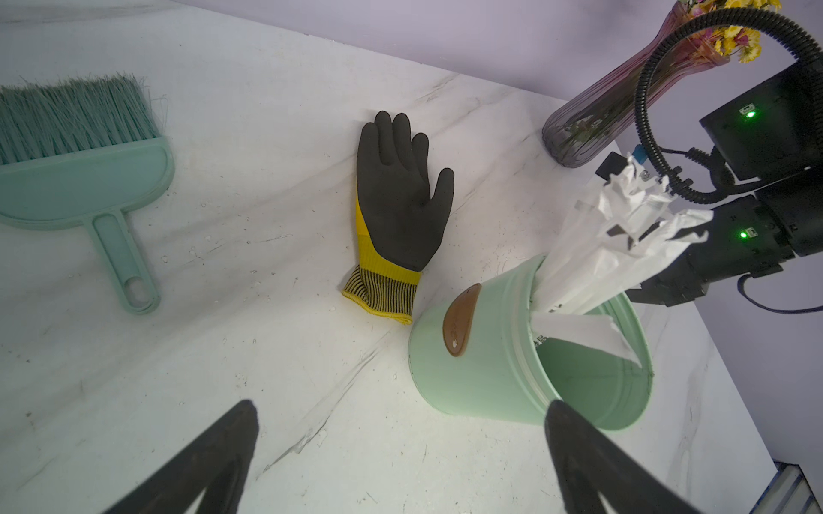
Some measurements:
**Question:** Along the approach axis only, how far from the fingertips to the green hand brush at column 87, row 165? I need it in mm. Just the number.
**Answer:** 167

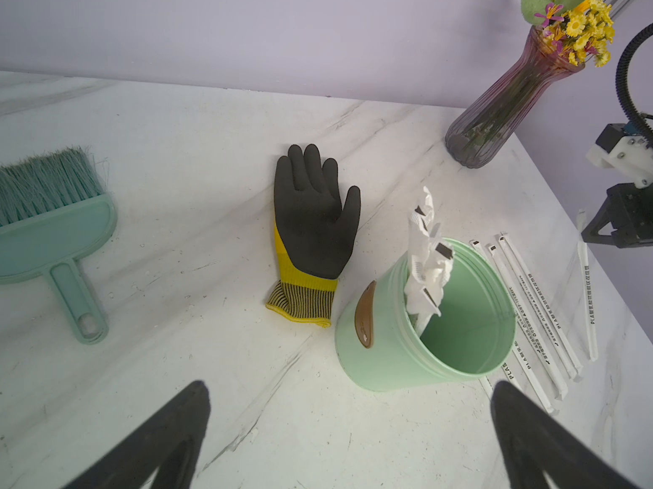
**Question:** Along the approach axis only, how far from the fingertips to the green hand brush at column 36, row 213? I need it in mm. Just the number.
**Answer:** 189

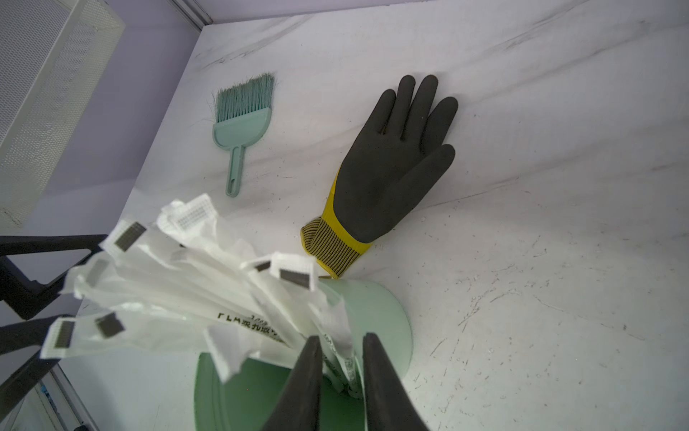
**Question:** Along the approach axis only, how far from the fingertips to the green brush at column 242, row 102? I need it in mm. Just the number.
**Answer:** 379

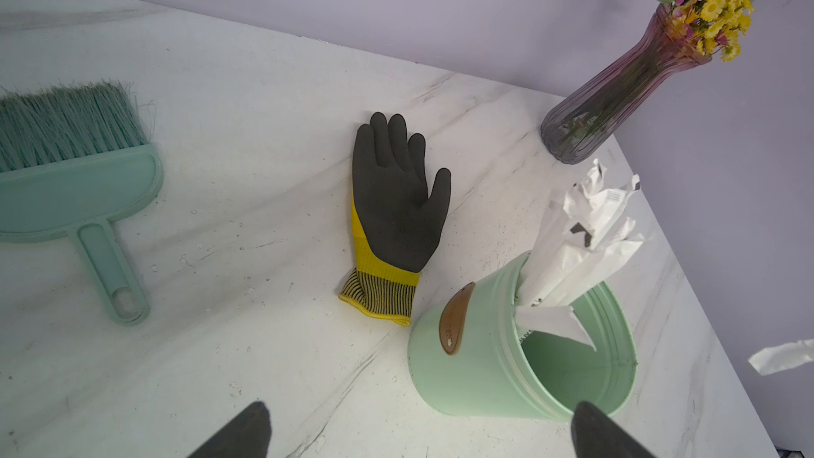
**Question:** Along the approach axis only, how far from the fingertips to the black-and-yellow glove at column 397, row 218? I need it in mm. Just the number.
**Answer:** 247

